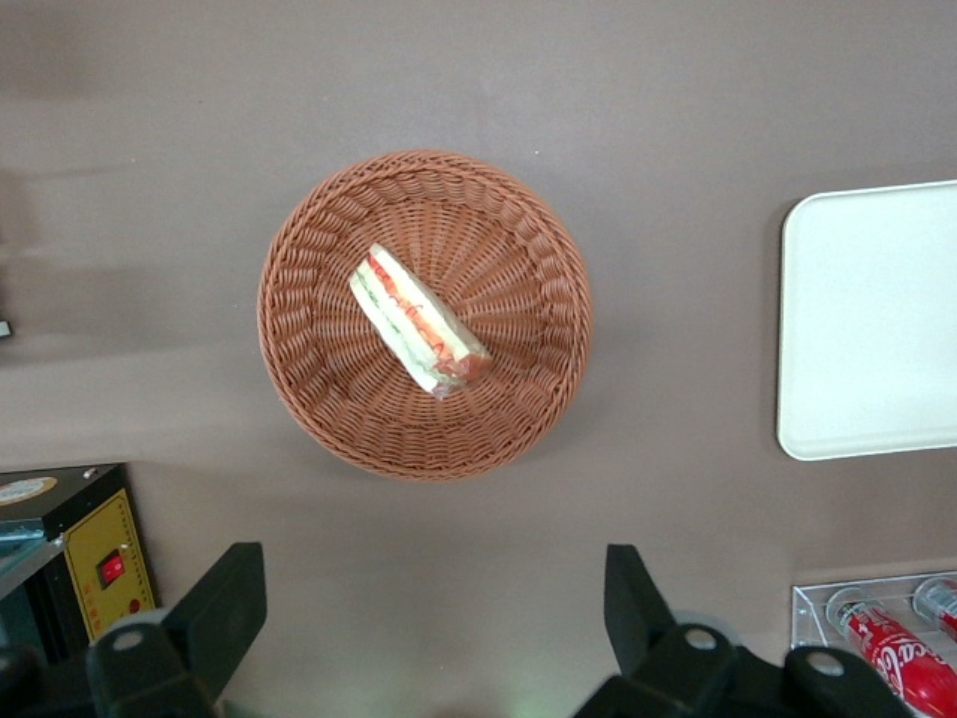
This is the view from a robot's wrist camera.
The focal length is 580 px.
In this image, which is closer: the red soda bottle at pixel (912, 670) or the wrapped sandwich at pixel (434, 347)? The wrapped sandwich is in front.
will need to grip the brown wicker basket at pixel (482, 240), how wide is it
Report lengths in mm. I'd say 288 millimeters.
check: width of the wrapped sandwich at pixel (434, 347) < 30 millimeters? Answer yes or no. no
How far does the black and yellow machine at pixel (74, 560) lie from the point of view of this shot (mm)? 507 millimeters, roughly.
